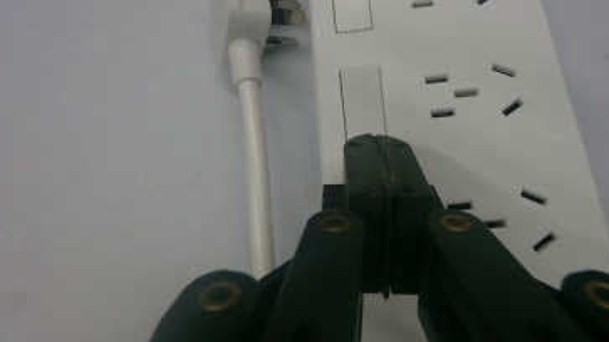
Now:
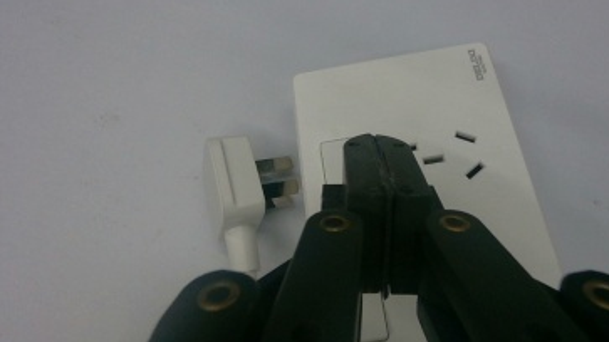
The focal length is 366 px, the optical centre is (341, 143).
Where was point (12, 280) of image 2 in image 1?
[19, 107]
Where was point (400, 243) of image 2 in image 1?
on the gripper
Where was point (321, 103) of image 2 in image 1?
out of view
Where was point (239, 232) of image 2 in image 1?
[243, 44]
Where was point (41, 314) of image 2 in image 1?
[46, 137]
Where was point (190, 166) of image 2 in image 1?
[197, 11]
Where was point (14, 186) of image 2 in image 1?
[21, 25]
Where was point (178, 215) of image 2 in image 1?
[183, 54]
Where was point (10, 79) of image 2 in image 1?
out of view
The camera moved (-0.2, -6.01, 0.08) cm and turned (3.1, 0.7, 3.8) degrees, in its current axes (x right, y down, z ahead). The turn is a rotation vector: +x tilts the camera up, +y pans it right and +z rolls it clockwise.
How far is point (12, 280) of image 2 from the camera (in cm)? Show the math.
Same point in image 1: (19, 107)
Lens distortion: small
Without the rotation = (19, 107) rotated by (-3.1, -0.7, -3.8) degrees = (11, 148)
Parallax in y = 148 − 280 = -132 px
Pixels from centre = 148 − 143 = 5 px
Depth = (focal length × move down − pixels from centre × move ahead) ÷ parallax = (366 × (-6.01) − 5 × 0.08) ÷ (-132) = (-2199.66 − 0.4) ÷ (-132) = -2200.06 ÷ (-132) = 16.7 cm
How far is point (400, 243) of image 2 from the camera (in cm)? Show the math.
Same point in image 1: it moves with the camera, so can't triangulate
Depth ≈ 6.7 cm
